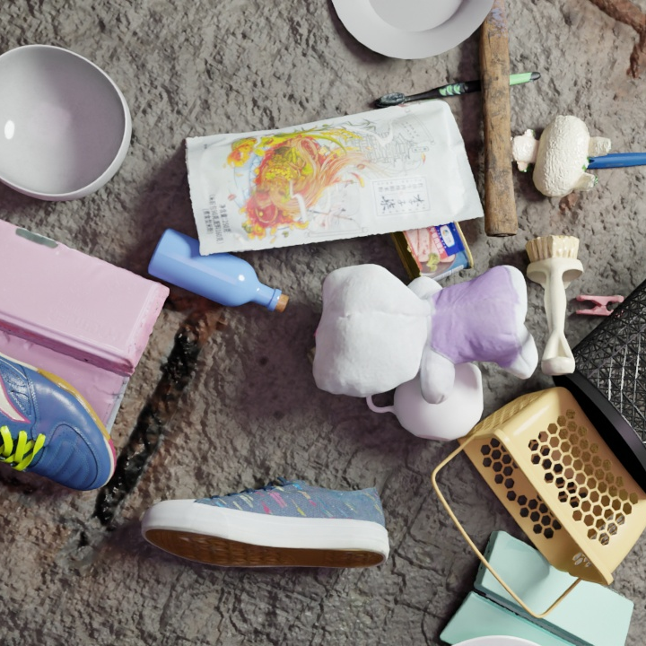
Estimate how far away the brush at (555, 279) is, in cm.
77.8
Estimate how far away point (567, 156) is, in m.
0.848
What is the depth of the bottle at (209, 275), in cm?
79.1
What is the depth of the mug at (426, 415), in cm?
83.1
